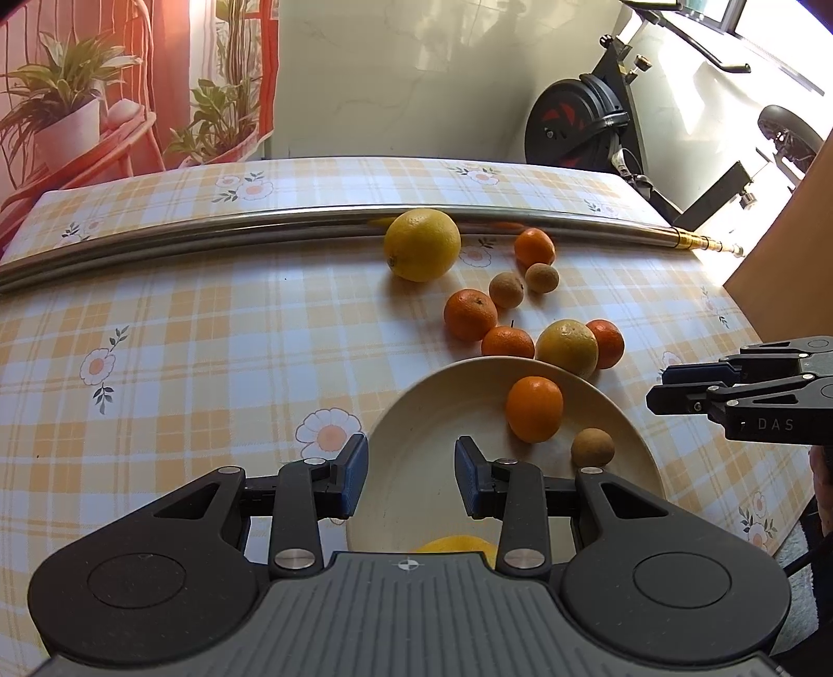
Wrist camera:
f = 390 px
For the small brown fruit at (504, 287), the width is 2.8cm.
Measured from the camera, the small brown fruit at (504, 287) is 29.3cm away.
The distance from the plate at (412, 504) to the orange at (536, 400) is 9.2cm.
